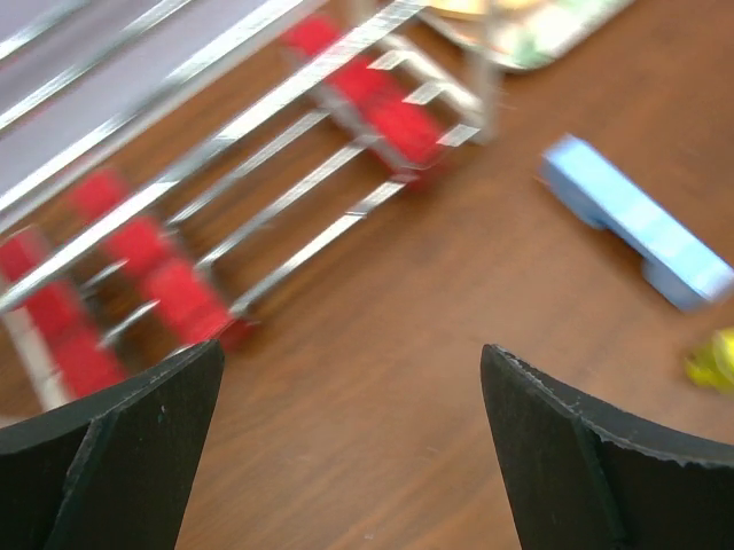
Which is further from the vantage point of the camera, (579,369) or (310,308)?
(310,308)

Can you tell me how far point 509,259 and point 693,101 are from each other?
0.23 metres

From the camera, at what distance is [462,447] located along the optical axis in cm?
34.5

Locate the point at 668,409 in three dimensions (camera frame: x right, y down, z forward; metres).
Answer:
(0.220, 0.098, 0.332)

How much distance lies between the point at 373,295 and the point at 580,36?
34.3 centimetres

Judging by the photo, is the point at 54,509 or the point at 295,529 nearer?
the point at 54,509

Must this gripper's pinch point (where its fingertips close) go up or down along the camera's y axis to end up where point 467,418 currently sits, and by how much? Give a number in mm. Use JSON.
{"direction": "down", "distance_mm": 86}

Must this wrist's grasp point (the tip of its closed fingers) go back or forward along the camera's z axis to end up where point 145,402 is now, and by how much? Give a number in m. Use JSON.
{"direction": "back", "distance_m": 0.052}

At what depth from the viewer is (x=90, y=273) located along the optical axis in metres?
0.45

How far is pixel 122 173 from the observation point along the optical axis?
48.7 cm

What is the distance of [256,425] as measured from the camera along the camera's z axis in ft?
1.23

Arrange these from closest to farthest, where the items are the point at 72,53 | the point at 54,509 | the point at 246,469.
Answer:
the point at 54,509 < the point at 246,469 < the point at 72,53

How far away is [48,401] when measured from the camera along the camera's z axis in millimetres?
377

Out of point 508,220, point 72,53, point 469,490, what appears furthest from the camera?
point 72,53

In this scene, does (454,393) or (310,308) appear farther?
(310,308)

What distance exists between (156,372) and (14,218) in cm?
51.5

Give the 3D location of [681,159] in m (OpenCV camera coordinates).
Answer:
(0.274, -0.106, 0.394)

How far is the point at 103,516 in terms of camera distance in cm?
8.2

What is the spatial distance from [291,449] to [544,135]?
363 millimetres

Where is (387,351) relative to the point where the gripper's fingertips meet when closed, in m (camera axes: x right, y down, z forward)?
(0.019, 0.037, 0.231)

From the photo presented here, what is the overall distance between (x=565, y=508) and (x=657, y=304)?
0.34m

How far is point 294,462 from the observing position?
14.19 inches

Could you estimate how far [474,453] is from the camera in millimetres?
343

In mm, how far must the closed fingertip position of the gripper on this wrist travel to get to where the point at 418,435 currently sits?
232

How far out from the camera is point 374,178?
437 mm

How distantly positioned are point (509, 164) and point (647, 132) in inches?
5.05

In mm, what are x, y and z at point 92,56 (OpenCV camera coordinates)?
(-286, -225, 447)
